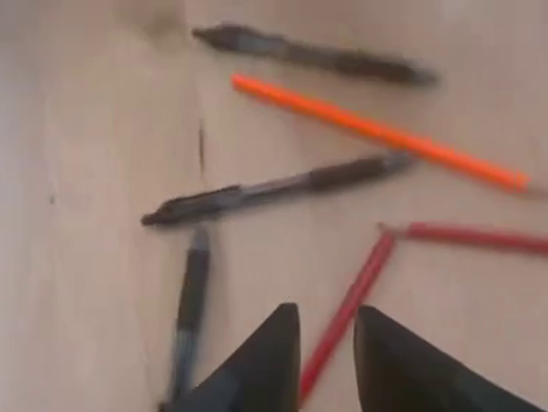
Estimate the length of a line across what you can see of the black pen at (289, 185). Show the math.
True size ≈ 14.2 cm
Opposite edges: (142, 218), (413, 159)
Size in pixels = √((413 − 142)² + (218 − 159)²) = 277 px
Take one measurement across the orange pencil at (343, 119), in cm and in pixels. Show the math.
True size ≈ 16.8 cm
Opposite edges: (233, 79), (538, 190)
Size in pixels = √((538 − 233)² + (190 − 79)²) = 325 px
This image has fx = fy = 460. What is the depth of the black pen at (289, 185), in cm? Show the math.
Distance = focal length × true size ÷ size in pixels = 460 × 14.2 ÷ 277 = 23.6 cm
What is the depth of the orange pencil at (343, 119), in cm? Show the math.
Distance = focal length × true size ÷ size in pixels = 460 × 16.8 ÷ 325 = 23.8 cm
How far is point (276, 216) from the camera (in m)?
0.234
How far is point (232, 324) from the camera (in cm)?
22.1
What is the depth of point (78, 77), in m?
0.278
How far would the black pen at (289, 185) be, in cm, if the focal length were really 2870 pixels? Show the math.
Distance = focal length × true size ÷ size in pixels = 2870 × 14.2 ÷ 277 = 147.1 cm
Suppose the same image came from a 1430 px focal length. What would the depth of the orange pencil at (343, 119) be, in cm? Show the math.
Distance = focal length × true size ÷ size in pixels = 1430 × 16.8 ÷ 325 = 73.9 cm
